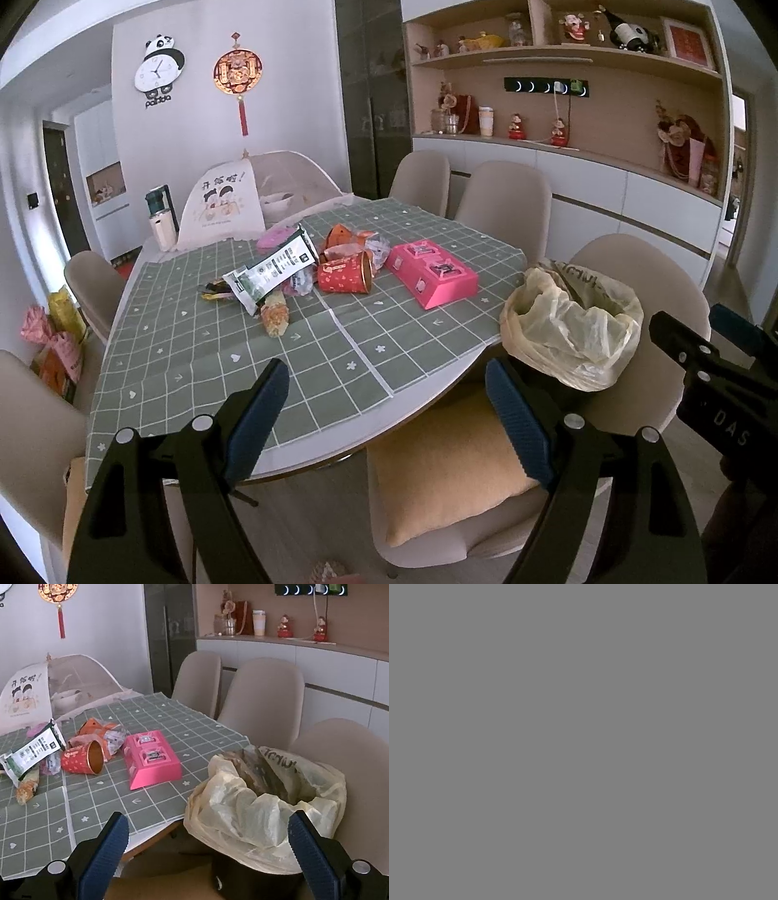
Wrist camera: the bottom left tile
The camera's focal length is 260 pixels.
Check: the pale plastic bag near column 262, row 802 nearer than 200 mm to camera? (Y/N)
N.

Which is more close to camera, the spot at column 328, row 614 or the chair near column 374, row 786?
The chair near column 374, row 786.

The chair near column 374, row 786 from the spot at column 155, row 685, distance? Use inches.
93.2 in.

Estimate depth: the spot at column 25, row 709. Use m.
0.860 m.

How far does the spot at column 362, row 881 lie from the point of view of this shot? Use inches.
2.3 in.

